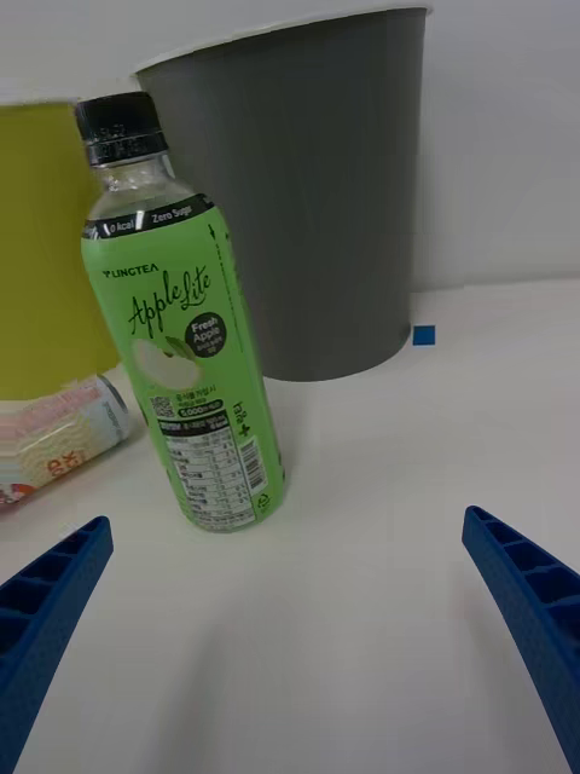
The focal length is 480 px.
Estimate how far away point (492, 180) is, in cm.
43.4
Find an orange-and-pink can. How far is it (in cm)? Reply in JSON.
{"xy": [54, 439], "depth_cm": 30.5}
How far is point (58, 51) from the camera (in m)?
0.45
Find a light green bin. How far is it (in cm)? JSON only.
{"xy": [42, 248], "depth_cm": 38.9}
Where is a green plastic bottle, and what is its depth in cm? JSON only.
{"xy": [181, 334], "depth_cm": 19.5}
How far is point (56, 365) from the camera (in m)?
0.43
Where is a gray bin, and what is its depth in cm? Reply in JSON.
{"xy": [309, 194], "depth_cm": 29.4}
